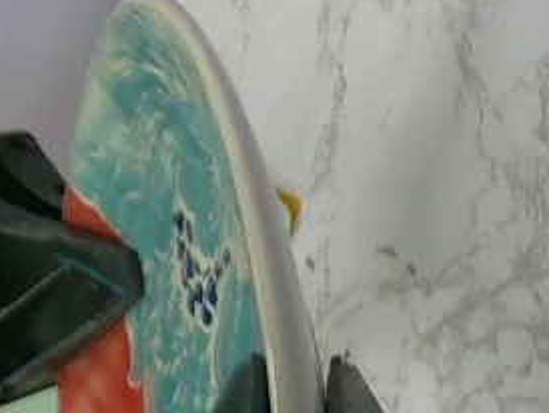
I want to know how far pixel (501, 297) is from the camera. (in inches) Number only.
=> 16
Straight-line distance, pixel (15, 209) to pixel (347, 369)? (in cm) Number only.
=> 18
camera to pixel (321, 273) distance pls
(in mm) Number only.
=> 499
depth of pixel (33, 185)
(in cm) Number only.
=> 31
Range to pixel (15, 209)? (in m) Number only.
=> 0.28
